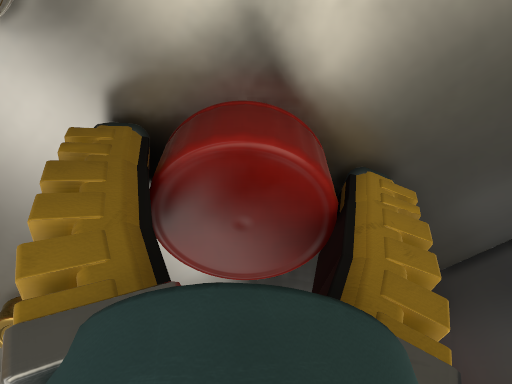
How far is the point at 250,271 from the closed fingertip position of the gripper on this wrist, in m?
0.03

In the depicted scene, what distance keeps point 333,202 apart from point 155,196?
56 mm

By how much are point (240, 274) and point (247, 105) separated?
64 millimetres

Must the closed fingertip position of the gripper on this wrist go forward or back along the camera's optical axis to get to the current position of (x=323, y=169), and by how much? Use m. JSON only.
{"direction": "back", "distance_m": 0.022}

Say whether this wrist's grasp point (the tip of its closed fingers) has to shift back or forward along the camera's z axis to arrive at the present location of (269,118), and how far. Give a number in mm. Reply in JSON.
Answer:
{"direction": "back", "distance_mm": 20}

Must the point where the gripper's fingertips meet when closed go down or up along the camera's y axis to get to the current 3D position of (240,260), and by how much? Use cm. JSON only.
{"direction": "down", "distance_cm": 2.5}

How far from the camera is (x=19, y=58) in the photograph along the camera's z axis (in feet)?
0.32

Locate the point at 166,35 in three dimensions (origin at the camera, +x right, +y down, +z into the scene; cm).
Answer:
(-2.7, -4.7, 9.4)

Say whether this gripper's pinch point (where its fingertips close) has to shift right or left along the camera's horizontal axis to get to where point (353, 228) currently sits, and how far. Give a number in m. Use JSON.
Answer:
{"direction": "right", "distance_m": 0.033}

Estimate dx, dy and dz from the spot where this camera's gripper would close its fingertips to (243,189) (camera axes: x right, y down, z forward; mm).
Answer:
(0, -1, -21)

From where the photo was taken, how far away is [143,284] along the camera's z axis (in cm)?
6.2

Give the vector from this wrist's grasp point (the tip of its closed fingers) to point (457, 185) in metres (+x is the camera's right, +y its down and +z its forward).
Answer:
(0.086, -0.003, 0.010)

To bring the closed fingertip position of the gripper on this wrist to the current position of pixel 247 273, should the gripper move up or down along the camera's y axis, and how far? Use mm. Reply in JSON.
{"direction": "down", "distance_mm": 31}

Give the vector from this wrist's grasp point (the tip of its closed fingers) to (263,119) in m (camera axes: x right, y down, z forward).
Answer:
(0.006, -0.023, -0.021)

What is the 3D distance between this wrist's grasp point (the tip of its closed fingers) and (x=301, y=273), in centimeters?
6.8

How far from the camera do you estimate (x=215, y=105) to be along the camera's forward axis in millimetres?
106

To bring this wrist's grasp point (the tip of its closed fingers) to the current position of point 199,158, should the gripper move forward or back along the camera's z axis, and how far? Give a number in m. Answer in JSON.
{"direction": "back", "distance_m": 0.028}

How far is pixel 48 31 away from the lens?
0.09 metres

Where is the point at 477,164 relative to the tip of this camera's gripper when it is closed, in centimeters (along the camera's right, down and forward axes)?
(9.0, -1.1, 0.4)
